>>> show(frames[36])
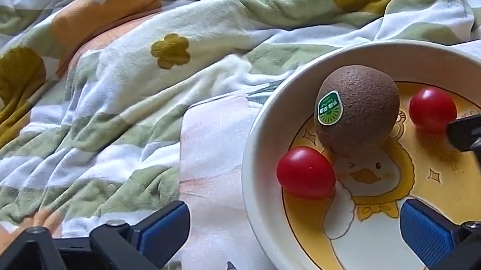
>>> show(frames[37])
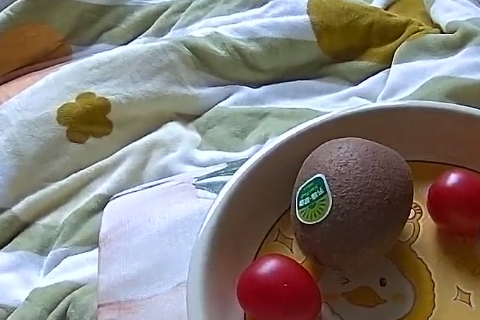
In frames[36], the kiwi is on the right.
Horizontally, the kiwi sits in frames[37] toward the right.
